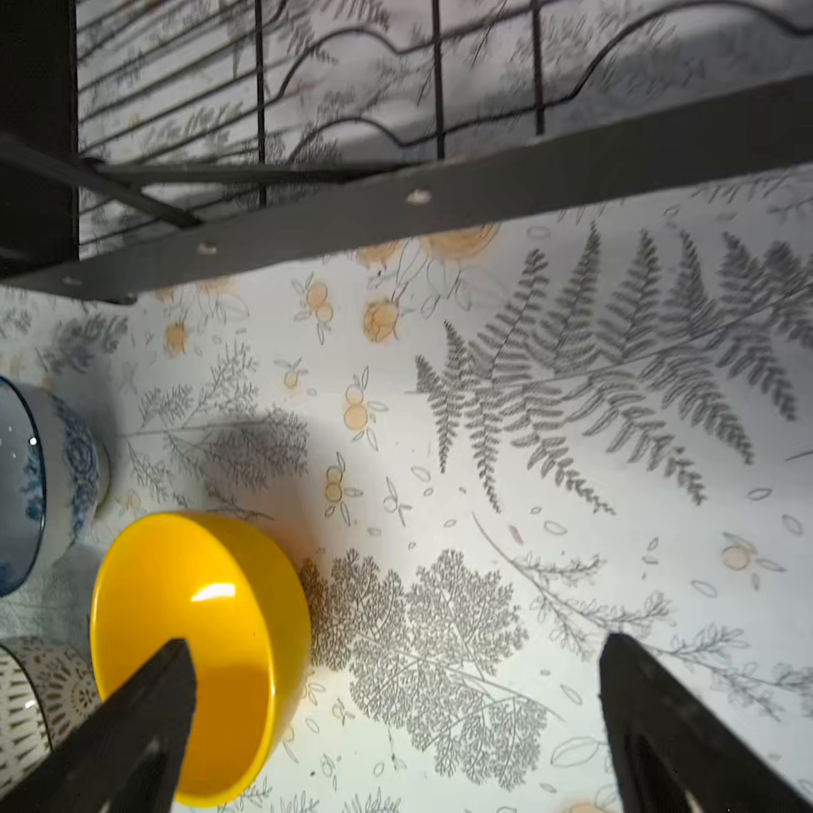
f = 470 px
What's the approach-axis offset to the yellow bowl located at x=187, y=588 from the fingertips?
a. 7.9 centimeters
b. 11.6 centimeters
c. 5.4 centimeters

b

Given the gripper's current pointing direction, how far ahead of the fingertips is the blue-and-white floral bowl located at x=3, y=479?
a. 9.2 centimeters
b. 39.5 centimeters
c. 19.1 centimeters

c

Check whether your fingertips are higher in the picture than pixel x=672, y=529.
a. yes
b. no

b

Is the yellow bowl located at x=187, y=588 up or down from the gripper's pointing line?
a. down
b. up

a

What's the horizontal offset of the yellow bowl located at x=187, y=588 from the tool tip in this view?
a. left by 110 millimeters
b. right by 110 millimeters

a

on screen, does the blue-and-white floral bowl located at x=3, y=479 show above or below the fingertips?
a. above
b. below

a

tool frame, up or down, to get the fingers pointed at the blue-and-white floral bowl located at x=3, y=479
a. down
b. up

a

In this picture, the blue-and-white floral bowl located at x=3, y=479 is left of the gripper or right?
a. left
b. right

a

